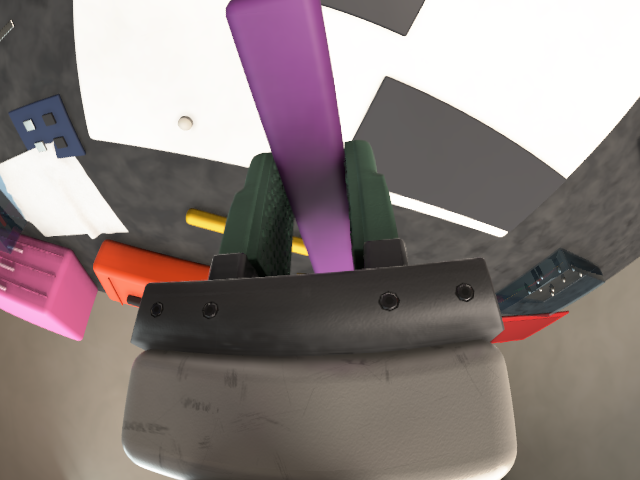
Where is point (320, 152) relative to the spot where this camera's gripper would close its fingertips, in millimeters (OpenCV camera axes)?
(2, -5, -24)

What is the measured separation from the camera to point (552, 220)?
408mm

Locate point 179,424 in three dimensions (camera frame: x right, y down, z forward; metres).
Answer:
(-0.031, 0.041, 0.051)

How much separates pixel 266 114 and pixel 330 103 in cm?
2.2

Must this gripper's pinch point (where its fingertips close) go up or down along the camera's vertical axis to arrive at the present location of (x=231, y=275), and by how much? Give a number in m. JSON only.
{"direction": "down", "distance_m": 0.037}

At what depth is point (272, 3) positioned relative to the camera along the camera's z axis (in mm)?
61

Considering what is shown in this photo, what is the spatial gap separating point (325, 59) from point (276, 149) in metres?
0.039

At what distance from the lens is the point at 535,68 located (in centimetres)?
19.5

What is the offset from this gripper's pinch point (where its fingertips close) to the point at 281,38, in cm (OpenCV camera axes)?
(-1.0, -3.1, -5.9)

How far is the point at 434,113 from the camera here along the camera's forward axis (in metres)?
0.250

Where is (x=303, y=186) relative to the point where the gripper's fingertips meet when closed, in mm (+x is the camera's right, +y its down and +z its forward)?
(-5, 5, -9)

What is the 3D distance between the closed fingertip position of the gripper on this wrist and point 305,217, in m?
0.019

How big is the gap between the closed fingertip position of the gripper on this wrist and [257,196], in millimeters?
37

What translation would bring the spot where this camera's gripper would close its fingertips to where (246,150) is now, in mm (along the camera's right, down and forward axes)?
(-77, -68, 168)

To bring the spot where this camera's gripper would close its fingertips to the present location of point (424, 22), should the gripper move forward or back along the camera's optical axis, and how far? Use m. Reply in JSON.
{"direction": "forward", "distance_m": 0.053}

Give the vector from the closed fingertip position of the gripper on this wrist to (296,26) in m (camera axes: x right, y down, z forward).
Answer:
(-0.005, -0.033, -0.062)

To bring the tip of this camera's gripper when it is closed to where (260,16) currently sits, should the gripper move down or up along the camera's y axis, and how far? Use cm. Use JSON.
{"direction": "up", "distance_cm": 3.5}

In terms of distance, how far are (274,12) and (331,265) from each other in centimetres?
13.4

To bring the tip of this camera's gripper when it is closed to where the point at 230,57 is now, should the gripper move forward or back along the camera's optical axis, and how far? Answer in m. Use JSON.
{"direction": "forward", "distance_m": 0.083}

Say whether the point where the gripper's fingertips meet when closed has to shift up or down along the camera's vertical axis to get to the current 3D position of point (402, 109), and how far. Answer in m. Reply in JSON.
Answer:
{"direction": "up", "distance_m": 0.095}
